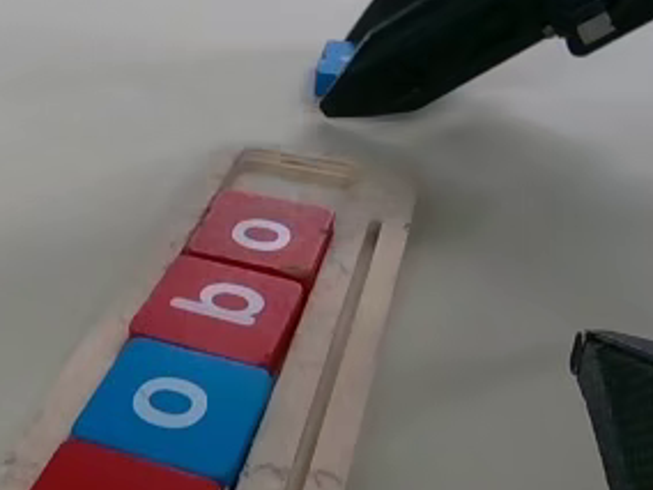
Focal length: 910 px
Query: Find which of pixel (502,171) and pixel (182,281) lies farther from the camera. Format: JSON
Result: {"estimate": "pixel (502,171)"}
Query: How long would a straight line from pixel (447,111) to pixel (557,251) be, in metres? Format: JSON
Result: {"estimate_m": 0.086}
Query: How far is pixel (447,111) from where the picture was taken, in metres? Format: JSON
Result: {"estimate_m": 0.337}
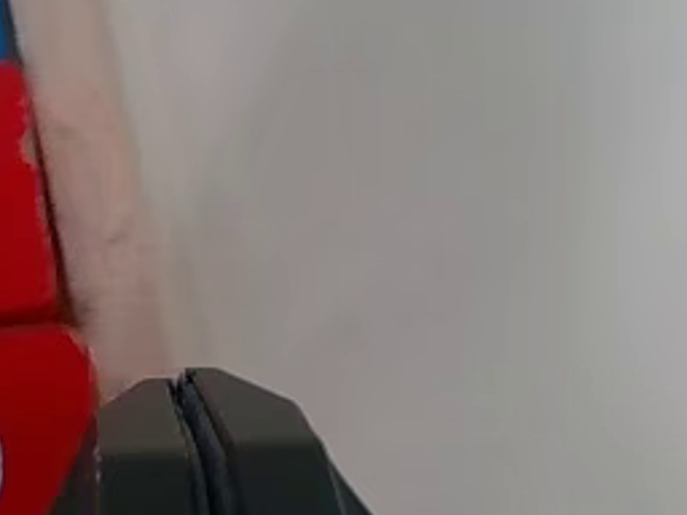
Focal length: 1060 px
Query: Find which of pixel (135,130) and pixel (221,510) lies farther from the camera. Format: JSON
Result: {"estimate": "pixel (135,130)"}
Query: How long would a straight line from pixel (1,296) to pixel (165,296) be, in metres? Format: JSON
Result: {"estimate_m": 0.028}
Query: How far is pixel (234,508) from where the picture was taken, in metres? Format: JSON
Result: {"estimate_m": 0.069}
